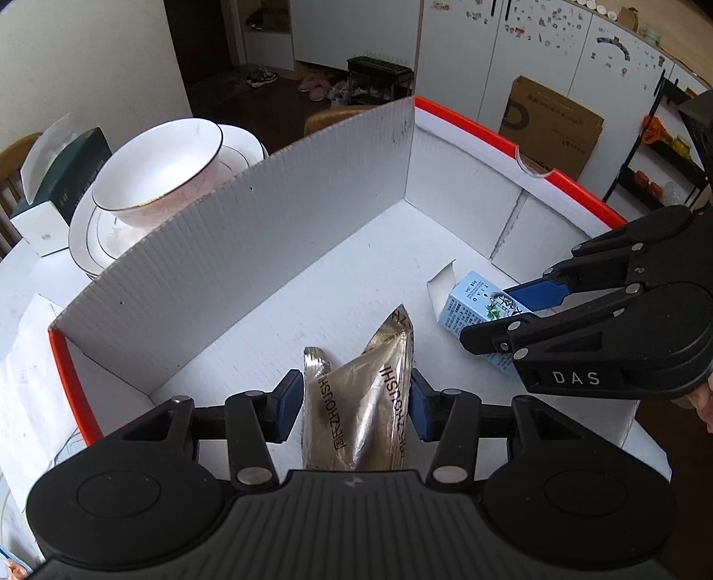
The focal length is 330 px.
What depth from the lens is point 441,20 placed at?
1204mm

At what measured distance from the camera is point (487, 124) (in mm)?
1506

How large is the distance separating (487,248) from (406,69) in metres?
1.753

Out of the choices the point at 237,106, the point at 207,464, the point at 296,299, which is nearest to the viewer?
the point at 207,464

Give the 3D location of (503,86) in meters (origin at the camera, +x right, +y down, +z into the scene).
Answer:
(0.739, -1.036, 1.284)

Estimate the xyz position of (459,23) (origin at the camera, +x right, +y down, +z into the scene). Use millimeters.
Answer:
(519, -1339, 1161)

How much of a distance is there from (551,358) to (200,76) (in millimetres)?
3103

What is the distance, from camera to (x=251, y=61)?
2.245 metres

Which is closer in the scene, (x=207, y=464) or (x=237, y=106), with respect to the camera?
(x=207, y=464)

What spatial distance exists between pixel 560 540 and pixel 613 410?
24.5 centimetres

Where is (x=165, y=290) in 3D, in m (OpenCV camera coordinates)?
(-0.105, -0.004, 0.166)

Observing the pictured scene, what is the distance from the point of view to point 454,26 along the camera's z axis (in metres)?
1.192

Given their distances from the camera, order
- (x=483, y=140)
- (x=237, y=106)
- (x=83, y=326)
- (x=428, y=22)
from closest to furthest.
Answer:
(x=83, y=326) < (x=483, y=140) < (x=428, y=22) < (x=237, y=106)

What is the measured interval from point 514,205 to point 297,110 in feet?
6.768

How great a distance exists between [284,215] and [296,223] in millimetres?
14

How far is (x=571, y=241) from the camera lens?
19.2 cm

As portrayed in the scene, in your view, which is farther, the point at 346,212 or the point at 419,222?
the point at 419,222

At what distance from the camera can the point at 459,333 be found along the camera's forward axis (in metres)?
0.207

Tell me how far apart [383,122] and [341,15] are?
6.653 feet

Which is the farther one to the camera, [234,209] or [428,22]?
[428,22]

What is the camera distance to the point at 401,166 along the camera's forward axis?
0.266 m

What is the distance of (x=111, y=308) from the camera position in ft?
0.464

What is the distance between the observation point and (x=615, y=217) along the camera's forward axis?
15.7cm
